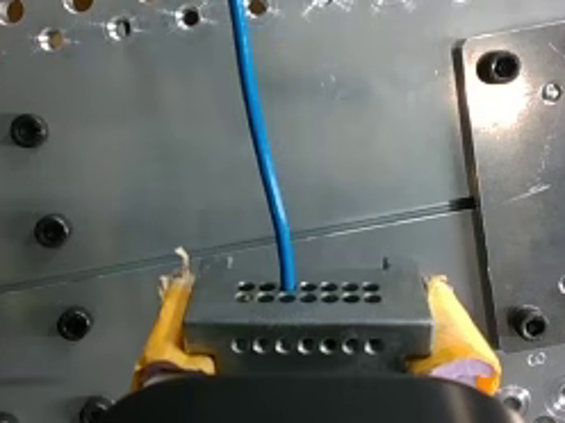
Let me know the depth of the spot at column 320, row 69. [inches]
8 inches
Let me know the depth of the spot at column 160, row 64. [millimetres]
203 millimetres
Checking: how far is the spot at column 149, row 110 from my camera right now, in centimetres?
20 centimetres
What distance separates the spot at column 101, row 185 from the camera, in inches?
8 inches
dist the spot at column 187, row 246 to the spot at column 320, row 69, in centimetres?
7 centimetres
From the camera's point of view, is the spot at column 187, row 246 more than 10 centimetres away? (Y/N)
Y
